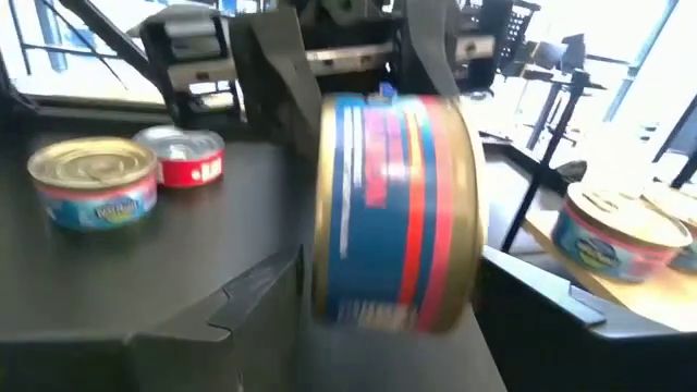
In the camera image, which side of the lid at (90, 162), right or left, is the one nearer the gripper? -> right
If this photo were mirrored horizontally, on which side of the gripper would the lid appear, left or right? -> right
